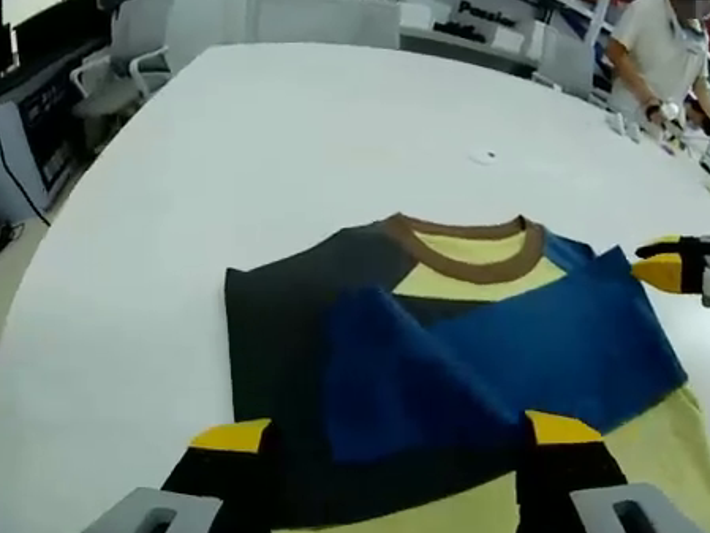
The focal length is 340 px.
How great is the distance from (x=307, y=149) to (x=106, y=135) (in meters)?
1.945

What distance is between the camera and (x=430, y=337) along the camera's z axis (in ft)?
0.588

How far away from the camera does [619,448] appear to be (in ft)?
0.467

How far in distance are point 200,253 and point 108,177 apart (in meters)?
0.180

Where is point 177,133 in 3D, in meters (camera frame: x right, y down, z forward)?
(-0.213, -0.157, 0.338)

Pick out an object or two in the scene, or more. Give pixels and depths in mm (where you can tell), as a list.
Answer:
- brown collar [465,244]: 252 mm
- white table [342,130]: 368 mm
- blue sleeve [500,351]: 187 mm
- dark panel [282,367]: 167 mm
- garment [509,416]
- person [666,43]

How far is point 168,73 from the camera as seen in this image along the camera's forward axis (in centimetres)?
140.9

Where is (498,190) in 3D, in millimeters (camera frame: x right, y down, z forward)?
(149, -80, 322)

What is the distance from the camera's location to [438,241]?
25.0 cm

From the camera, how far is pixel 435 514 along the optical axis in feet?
0.407

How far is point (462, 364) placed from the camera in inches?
7.03

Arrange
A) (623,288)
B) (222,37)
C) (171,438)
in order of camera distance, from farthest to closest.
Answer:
1. (222,37)
2. (623,288)
3. (171,438)

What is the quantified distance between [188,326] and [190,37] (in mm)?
2409

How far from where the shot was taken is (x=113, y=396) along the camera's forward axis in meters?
0.143

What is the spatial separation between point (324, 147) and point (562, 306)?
26.9cm

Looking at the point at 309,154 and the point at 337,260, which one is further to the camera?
the point at 309,154

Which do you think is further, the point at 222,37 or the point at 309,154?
the point at 222,37

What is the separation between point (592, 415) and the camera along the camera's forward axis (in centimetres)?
15.7
